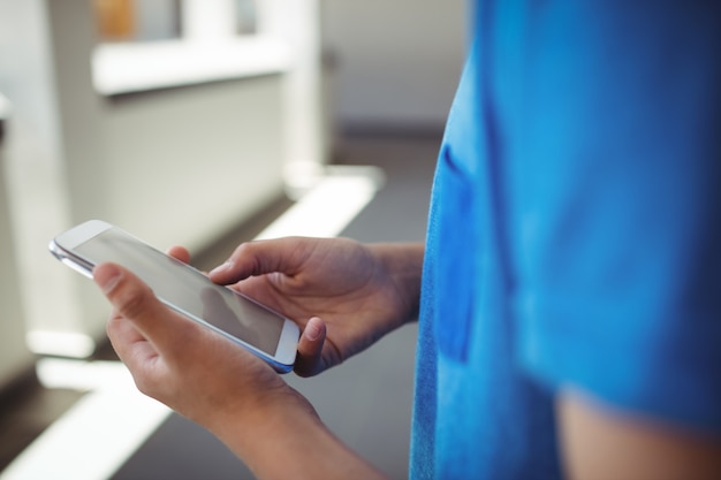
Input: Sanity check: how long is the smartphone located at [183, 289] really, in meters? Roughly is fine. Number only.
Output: 0.13
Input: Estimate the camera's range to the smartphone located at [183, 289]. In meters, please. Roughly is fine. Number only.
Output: 0.53
